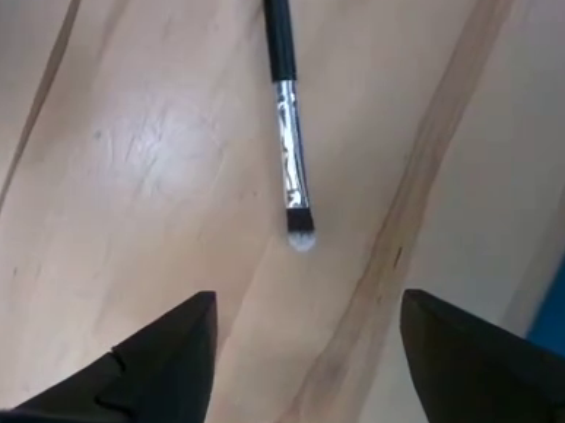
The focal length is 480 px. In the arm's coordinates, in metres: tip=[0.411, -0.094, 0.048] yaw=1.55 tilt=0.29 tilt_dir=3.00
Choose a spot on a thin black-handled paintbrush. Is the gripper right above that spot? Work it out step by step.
Thin black-handled paintbrush: at (301, 229)
Where the gripper would land: (300, 276)
Error right in the image ≈ 0.000 m
Error up in the image ≈ 0.016 m
Image right, in the arm's axes = (cos(yaw), sin(yaw)) = (cos(1.55), sin(1.55)) = (0.021, 1.000)
Image up, in the arm's axes = (-sin(yaw), cos(yaw)) = (-1.000, 0.021)
Move = error right * image right + error up * image up = 0.000 * (0.021, 1.000) + 0.016 * (-1.000, 0.021) = (-0.016, 0.000) m
New position = tip + move = (0.411, -0.094) + (-0.016, 0.000) = (0.395, -0.094) m
Length of the move = sqrt((-0.016)^2 + 0.000^2) = 0.016 m
Lined up (within 0.02 m)? 0.016 < 0.02, so yes
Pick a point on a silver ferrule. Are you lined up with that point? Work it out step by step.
Silver ferrule: at (285, 86)
Where the gripper would land: (300, 276)
Error right in the image ≈ -0.006 m
Error up in the image ≈ 0.062 m
Image right, in the arm's axes = (cos(yaw), sin(yaw)) = (cos(1.55), sin(1.55)) = (0.021, 1.000)
Image up, in the arm's axes = (-sin(yaw), cos(yaw)) = (-1.000, 0.021)
Move = error right * image right + error up * image up = -0.006 * (0.021, 1.000) + 0.062 * (-1.000, 0.021) = (-0.062, -0.005) m
New position = tip + move = (0.411, -0.094) + (-0.062, -0.005) = (0.349, -0.099) m
Length of the move = sqrt((-0.062)^2 + (-0.005)^2) = 0.062 m
Lined up (within 0.02 m)? 0.062 >= 0.02, so no
